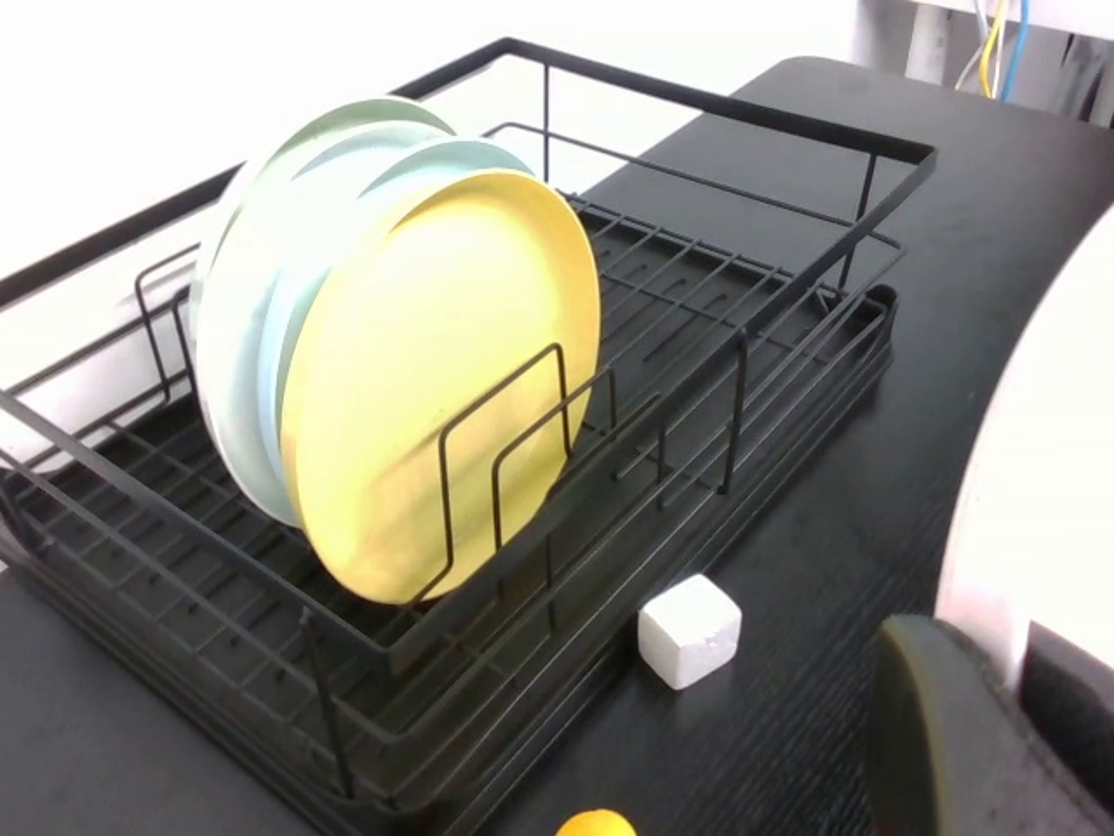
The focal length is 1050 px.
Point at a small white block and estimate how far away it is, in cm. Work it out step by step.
Location: (691, 631)
Endpoints: (645, 660), (733, 601)
Size in the image = √((733 - 645)² + (660 - 601)²) = 106 px
Actual size ≈ 4.9 cm
Depth = focal length · actual size / size in the image = 1050 · 4.9 / 106 = 48.5 cm
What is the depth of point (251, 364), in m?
0.423
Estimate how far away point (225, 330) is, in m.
0.414
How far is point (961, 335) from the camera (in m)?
0.686
